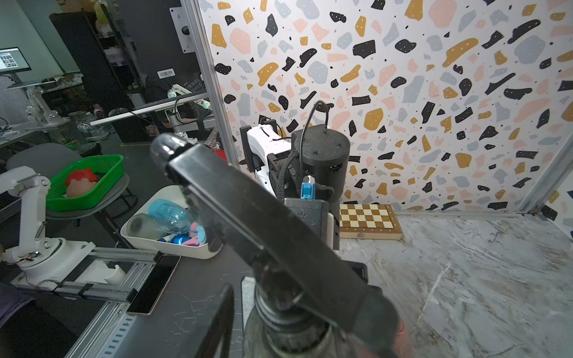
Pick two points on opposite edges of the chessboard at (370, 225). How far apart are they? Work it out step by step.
Physical size ≈ 12.2 cm
Edge pixels: (370, 239), (371, 204)
Apparent size = √((371 − 370)² + (239 − 204)²) = 35 px
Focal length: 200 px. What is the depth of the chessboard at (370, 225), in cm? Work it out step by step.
Depth = focal length × physical size / apparent size = 200 × 12.2 / 35 = 69.7 cm
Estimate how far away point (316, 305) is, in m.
0.062
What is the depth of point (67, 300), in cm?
65.5
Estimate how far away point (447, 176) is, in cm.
68.3
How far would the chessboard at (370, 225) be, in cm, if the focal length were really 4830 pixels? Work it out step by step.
Depth = focal length × physical size / apparent size = 4830 × 12.2 / 35 = 1683.6 cm
